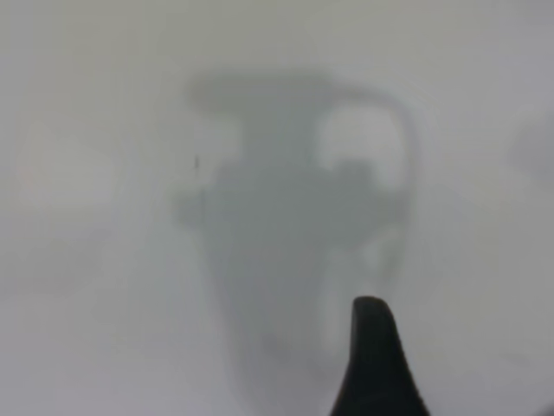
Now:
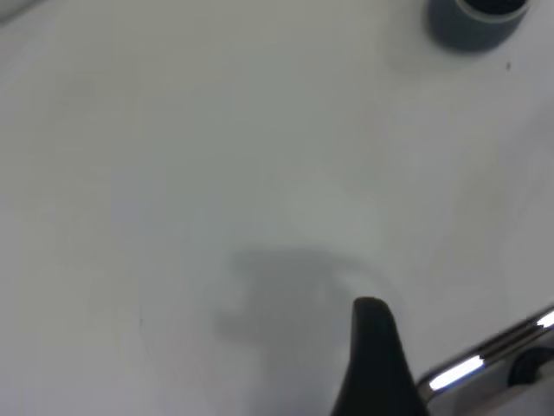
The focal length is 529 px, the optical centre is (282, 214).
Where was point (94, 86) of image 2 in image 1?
out of view
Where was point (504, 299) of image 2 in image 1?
out of view
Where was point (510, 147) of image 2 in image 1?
out of view
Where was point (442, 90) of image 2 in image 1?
out of view
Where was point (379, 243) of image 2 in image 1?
out of view
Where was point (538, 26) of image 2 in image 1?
out of view
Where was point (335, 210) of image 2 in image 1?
out of view
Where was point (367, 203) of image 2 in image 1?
out of view
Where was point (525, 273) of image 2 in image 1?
out of view
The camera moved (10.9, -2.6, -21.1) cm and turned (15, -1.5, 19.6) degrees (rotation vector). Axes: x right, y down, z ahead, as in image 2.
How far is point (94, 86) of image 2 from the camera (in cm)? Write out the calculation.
In image 1: out of view, so can't triangulate
Estimated depth ≈ 57.9 cm
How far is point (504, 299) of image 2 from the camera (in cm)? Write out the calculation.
In image 1: out of view, so can't triangulate
Estimated depth ≈ 51.7 cm
